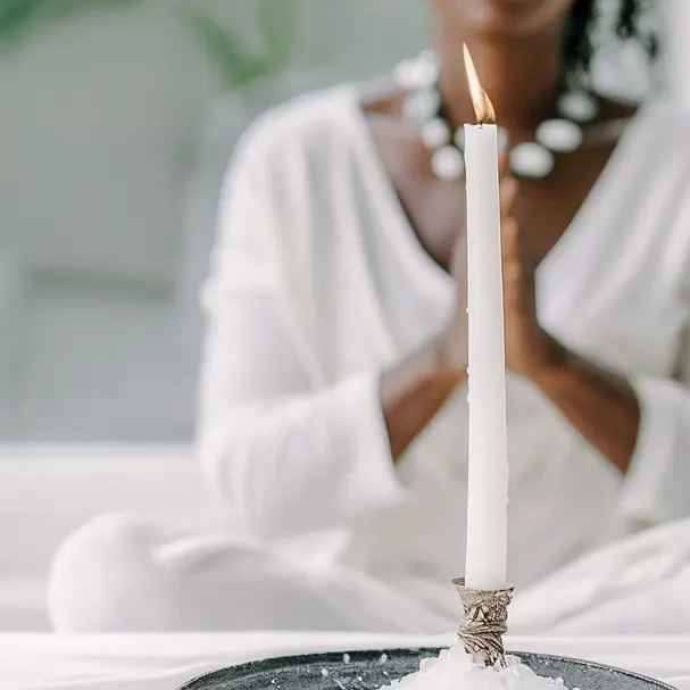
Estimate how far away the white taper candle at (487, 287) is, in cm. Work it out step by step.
Edges: (484, 91), (487, 592)
Physical size ≈ 18.7 cm
Size in pixels = √((487 − 484)² + (592 − 91)²) = 501 px
Focal length ≈ 3340 px
Distance = focal length × physical size / size in pixels = 3340 × 18.7 / 501 = 124.7 cm
